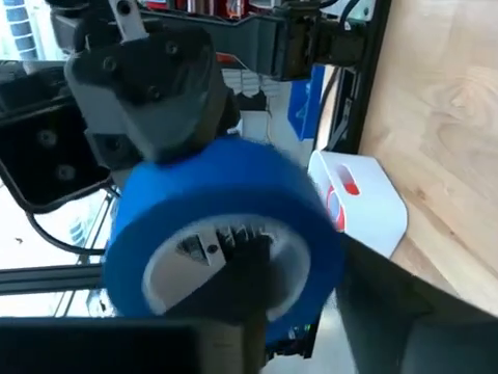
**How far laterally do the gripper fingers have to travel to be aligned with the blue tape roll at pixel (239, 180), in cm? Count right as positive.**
-1.7

